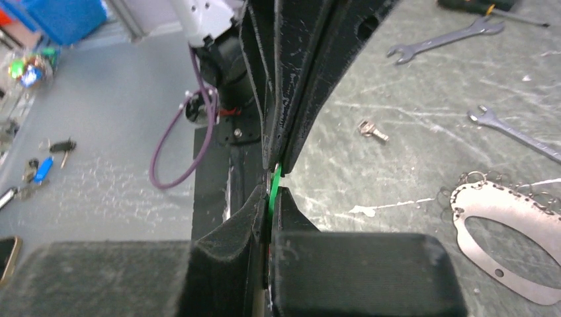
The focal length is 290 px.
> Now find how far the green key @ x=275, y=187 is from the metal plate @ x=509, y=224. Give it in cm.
36.6cm
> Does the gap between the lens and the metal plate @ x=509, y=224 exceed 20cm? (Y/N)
Y
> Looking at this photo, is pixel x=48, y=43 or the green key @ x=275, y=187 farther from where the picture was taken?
pixel x=48, y=43
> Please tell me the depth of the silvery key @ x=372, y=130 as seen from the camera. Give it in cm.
45.4cm
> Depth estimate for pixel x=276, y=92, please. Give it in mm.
121mm
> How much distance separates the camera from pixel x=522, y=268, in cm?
33.0cm
